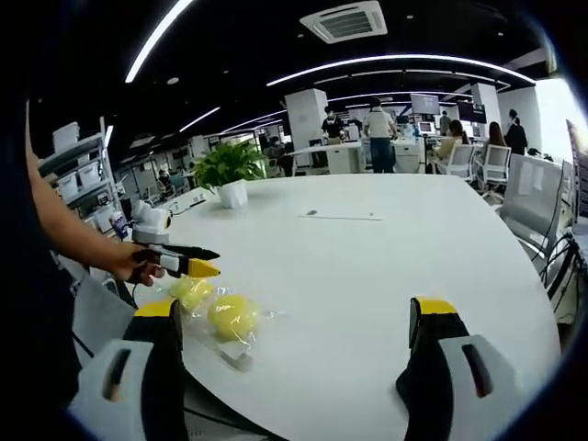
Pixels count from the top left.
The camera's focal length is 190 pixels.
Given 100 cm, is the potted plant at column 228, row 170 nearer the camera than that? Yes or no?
Yes

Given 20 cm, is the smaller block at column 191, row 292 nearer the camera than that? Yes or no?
No

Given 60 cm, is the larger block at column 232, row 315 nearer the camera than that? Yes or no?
Yes

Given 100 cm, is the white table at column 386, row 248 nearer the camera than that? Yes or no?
Yes

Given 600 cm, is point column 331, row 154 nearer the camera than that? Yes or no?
Yes

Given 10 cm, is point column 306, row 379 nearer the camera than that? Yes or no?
No

